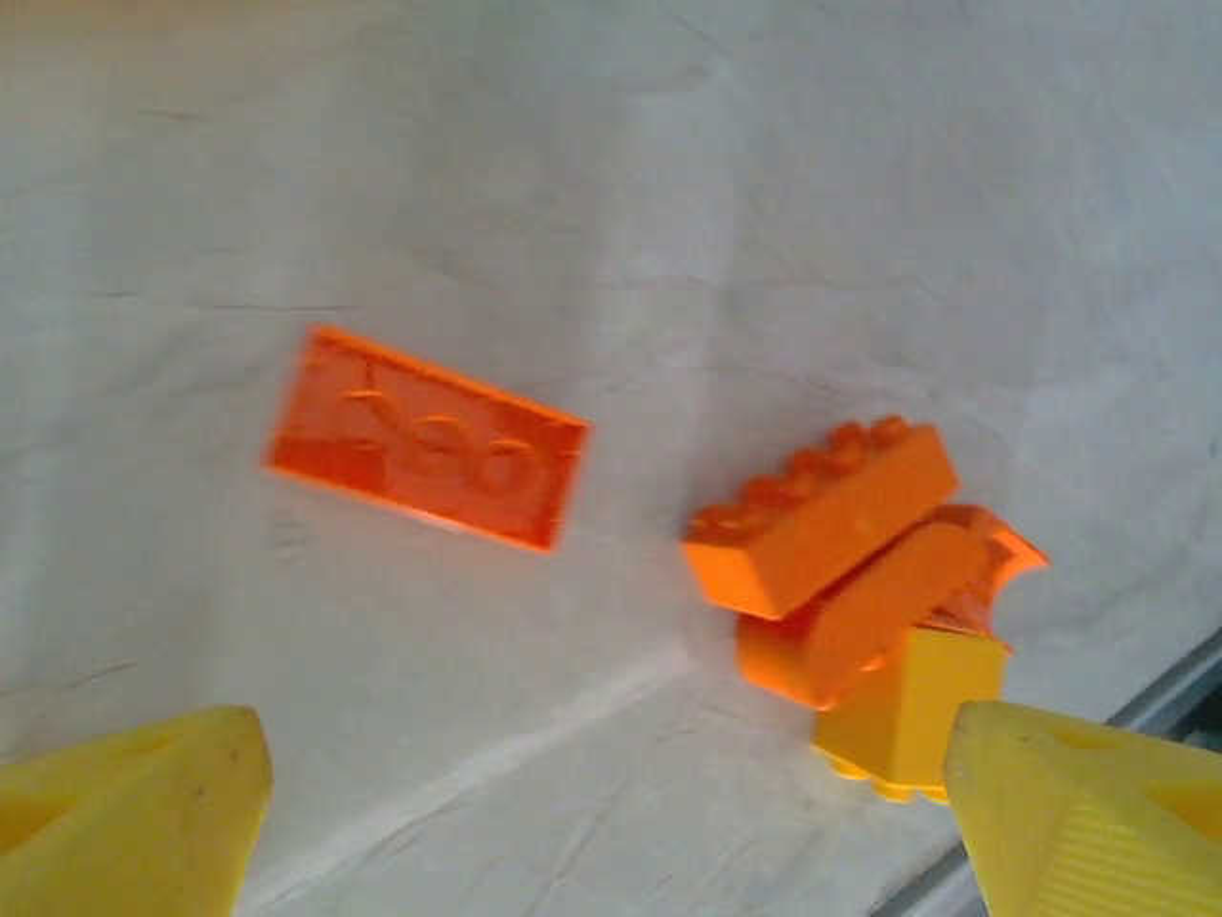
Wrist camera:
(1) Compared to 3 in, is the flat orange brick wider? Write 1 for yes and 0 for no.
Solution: 0
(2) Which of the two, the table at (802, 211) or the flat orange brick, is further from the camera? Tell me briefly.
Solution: I think the table.
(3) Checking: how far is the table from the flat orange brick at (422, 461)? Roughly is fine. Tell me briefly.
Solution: Close to 5 in.
